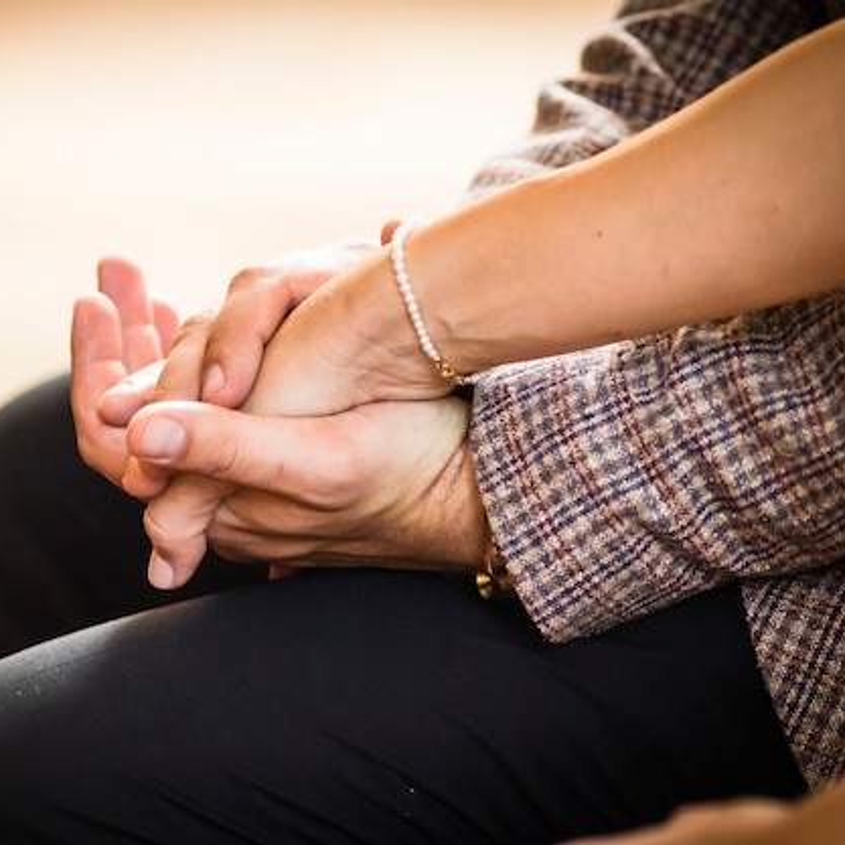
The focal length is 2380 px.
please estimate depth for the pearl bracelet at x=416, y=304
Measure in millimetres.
About 840 millimetres.

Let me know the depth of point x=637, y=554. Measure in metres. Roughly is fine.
About 0.82 metres.

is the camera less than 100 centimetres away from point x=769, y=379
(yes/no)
Yes.

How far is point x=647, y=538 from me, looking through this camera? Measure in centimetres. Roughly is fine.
About 82 centimetres.

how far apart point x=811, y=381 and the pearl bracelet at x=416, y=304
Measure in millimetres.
About 139 millimetres.

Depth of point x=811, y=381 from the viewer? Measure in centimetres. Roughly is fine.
About 80 centimetres.

